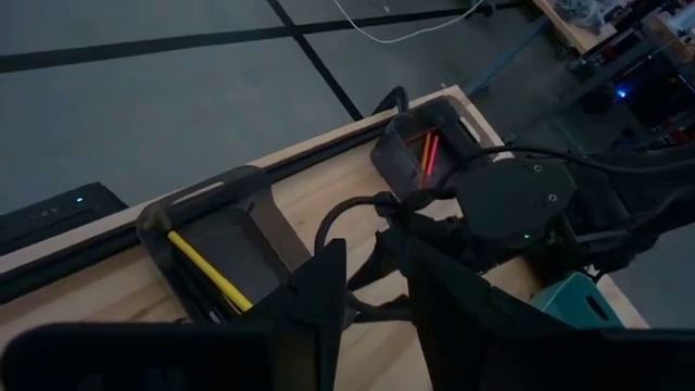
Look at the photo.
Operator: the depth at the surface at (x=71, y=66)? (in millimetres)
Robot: I'd estimate 1271 millimetres.
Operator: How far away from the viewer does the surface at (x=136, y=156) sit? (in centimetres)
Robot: About 123.2 centimetres from the camera.
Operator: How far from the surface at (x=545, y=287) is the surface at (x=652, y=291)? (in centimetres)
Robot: I get 254.4 centimetres.
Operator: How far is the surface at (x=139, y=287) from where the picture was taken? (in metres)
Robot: Around 0.347 metres.
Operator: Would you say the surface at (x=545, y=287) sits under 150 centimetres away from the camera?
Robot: Yes
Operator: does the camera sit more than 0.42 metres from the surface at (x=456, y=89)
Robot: Yes
